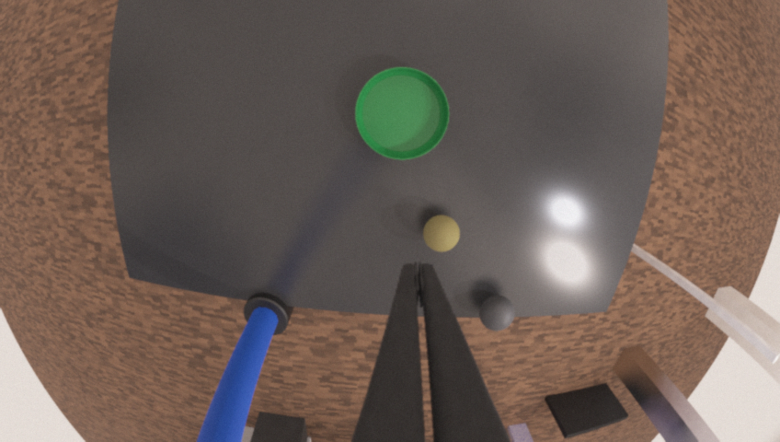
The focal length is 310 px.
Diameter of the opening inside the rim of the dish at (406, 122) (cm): 13 cm
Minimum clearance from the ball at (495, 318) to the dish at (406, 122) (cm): 29 cm
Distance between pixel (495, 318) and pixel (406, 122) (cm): 36 cm
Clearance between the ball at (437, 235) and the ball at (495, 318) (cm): 14 cm
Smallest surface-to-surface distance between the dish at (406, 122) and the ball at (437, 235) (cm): 10 cm
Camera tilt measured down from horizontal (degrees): 70°
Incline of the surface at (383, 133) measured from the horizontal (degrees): 0°
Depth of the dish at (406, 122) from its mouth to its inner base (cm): 2 cm
